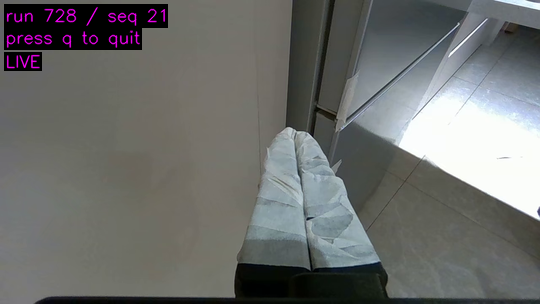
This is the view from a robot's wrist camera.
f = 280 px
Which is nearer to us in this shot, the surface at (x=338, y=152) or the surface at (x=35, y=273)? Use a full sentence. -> Depth-wise, of the surface at (x=338, y=152) and the surface at (x=35, y=273), the nearer is the surface at (x=35, y=273).
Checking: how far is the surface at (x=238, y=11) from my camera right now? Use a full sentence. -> The picture puts the surface at (x=238, y=11) at a depth of 9.1 inches.
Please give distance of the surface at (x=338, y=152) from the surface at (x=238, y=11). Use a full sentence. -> From the surface at (x=338, y=152) to the surface at (x=238, y=11) it is 14.0 inches.
